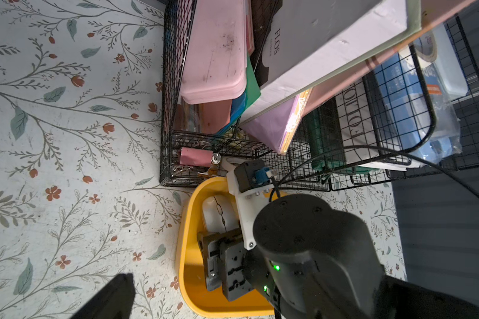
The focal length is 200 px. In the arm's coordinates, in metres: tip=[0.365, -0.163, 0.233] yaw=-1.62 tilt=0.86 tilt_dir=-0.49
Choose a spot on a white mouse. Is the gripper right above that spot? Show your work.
White mouse: pixel (219, 214)
Spot straight below the gripper: (147, 248)
Error right in the picture ≈ 0.084 m
Error up in the picture ≈ 0.042 m
Picture right, in the arm's axes = (cos(yaw), sin(yaw)) = (cos(-1.62), sin(-1.62)) = (-0.049, -0.999)
Picture up, in the arm's axes = (-sin(yaw), cos(yaw)) = (0.999, -0.049)
Move = error right · picture right + error up · picture up = 0.084 · (-0.049, -0.999) + 0.042 · (0.999, -0.049) = (0.038, -0.086) m
Target = tip + move = (0.365, -0.163) + (0.038, -0.086) = (0.403, -0.249) m
Length of the move = √(0.038² + (-0.086)²) = 0.094 m
Lined up (within 0.02 m)? 0.094 ≥ 0.02, so no
